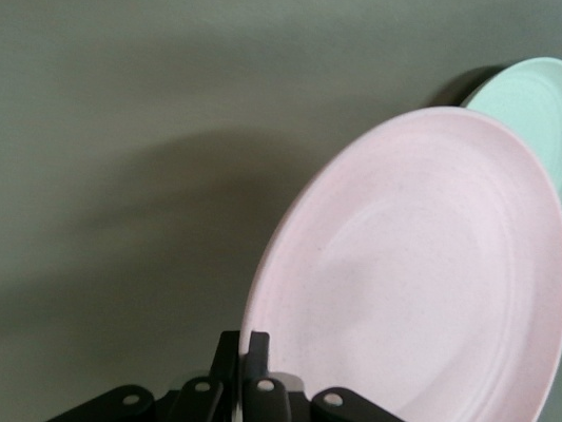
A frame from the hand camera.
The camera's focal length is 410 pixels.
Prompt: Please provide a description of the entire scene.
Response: A black gripper holds a pale pink plate by its rim at the lower part of the view. A mint green plate is partly visible behind it at the right edge. The background is a plain greyish surface with soft shadows across it.

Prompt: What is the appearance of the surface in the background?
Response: The background is a plain, greyish surface with soft shadows on it.

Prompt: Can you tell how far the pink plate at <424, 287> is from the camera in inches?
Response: 8.1 inches

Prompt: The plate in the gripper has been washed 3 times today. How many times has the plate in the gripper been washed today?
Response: 3 times

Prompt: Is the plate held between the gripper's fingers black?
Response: No, the plate held between the gripper's fingers is pale pink.

